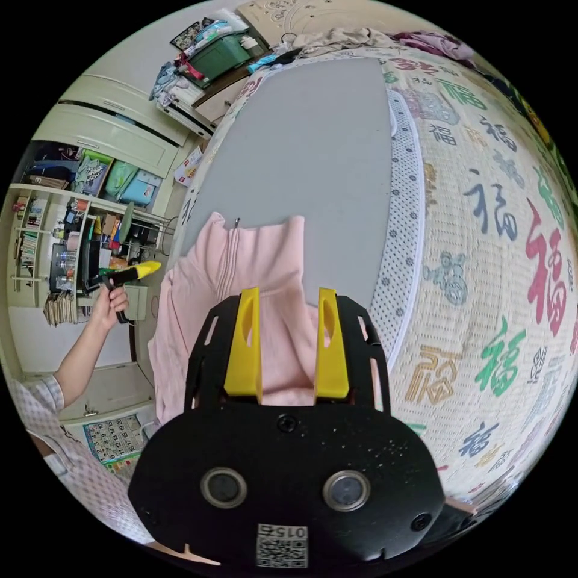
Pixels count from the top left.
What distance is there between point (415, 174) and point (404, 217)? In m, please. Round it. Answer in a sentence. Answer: As the crow flies, point (415, 174) to point (404, 217) is 0.07 meters.
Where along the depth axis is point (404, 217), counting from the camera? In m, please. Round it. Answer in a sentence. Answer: Measured from the camera, point (404, 217) is 0.17 meters away.
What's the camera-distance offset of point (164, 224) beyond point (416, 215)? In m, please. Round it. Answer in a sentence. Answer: Relative to the camera, point (164, 224) is deeper than point (416, 215) by 1.25 meters.
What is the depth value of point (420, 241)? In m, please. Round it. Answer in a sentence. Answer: The distance from the camera to point (420, 241) comes out to 0.16 meters.
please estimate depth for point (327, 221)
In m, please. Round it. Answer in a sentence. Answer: The camera is separated from point (327, 221) by 0.21 meters.
